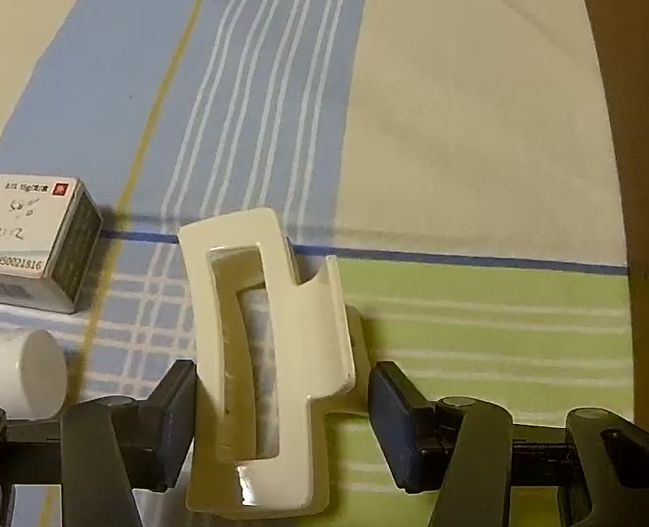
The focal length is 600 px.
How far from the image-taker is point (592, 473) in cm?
7.3

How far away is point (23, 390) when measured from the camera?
154 mm

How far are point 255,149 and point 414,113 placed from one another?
0.201ft

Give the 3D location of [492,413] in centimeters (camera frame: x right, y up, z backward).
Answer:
(2.7, -2.4, -9.4)

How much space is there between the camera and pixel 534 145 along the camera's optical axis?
0.699 feet

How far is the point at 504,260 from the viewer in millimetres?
193

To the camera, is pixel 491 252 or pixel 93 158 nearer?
pixel 491 252

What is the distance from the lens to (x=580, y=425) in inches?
3.41

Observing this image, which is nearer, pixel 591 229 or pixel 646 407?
pixel 646 407

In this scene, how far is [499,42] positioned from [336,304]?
15.6 cm

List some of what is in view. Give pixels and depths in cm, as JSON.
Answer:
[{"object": "checked tablecloth", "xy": [447, 49], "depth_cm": 23.7}]

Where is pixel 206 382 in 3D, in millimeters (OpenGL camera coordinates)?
(-28, -28, -140)

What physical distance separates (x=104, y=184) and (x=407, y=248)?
0.113 meters

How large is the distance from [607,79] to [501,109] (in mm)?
50

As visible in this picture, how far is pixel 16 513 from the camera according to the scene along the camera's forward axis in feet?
0.522

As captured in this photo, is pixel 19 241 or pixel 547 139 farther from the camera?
pixel 547 139

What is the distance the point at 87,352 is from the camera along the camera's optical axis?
0.186 meters

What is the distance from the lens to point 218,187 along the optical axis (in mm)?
212
